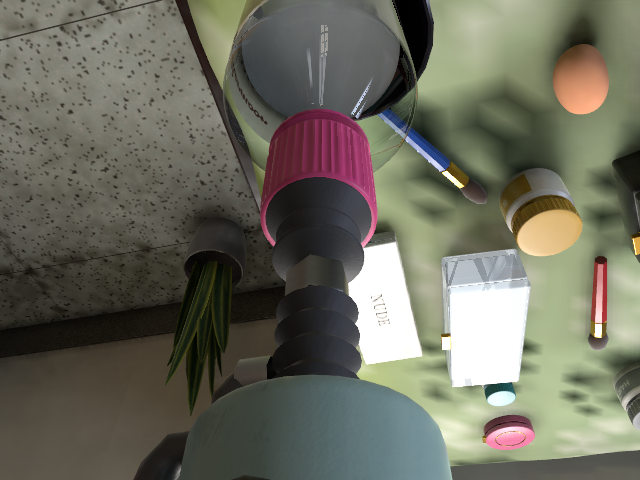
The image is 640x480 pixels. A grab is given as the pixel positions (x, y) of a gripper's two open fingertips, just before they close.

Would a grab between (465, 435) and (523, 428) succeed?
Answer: No

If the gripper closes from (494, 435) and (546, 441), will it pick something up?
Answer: No

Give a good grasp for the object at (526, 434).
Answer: [[476, 434], [537, 424]]

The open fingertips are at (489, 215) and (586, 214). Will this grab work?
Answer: Yes

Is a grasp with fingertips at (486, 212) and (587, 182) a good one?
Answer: Yes

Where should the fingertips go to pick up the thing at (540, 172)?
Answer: [[495, 229], [583, 191]]

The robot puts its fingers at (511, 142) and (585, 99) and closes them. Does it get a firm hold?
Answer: No

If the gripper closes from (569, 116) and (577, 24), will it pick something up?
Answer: Yes

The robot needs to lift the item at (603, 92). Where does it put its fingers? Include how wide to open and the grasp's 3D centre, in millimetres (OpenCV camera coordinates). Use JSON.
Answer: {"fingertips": [[535, 83], [612, 61]], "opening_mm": 59, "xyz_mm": [203, -134, 426]}

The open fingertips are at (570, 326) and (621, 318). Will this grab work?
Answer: Yes

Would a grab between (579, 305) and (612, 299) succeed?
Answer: Yes

